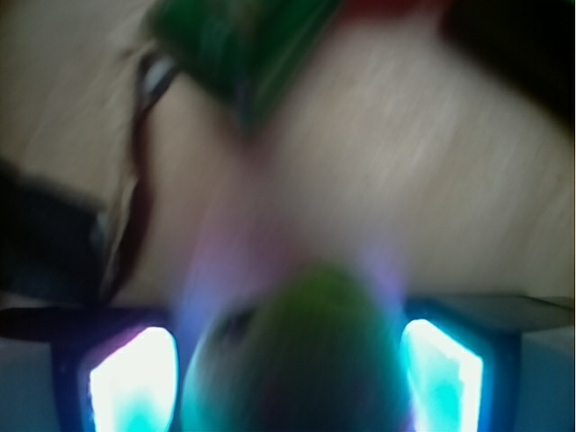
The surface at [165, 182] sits 3.0 in from the camera.
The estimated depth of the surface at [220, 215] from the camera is 2.9 in.
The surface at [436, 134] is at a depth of 2.7 in.
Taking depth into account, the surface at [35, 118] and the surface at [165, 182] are 1.7 in apart.
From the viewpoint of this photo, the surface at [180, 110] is 2.9 in away.
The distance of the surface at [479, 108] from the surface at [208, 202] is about 2.7 in.
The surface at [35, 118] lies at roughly 3.0 in from the camera.
